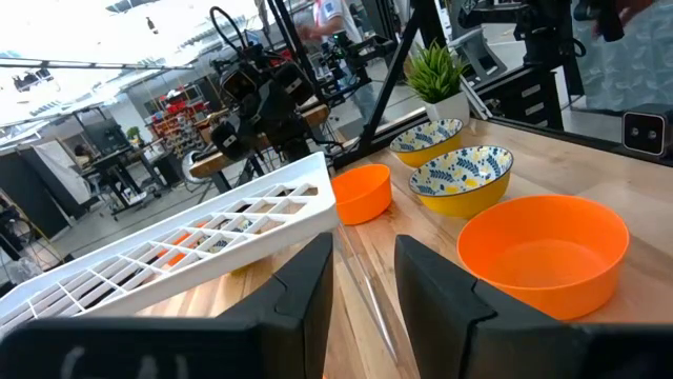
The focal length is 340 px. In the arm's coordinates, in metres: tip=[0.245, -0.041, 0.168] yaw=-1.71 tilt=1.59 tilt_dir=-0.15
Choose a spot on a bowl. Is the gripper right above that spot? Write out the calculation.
Bowl: pixel (543, 245)
Where the gripper would land: below the picture
Offset right in the picture ≈ 0.128 m
Offset up in the picture ≈ 0.188 m
Picture right, in the arm's axes = (cos(yaw), sin(yaw)) = (cos(-1.71), sin(-1.71)) = (-0.139, -0.990)
Picture up, in the arm's axes = (-sin(yaw), cos(yaw)) = (0.990, -0.139)
Move = offset right × picture right + offset up × picture up = 0.128 × (-0.139, -0.990) + 0.188 × (0.990, -0.139) = (0.168, -0.153) m
Target = tip + move = (0.245, -0.041) + (0.168, -0.153) = (0.413, -0.194) m
Length of the move = √(0.168² + (-0.153)²) = 0.227 m
Lined up (within 0.02 m)? 0.227 ≥ 0.02, so no
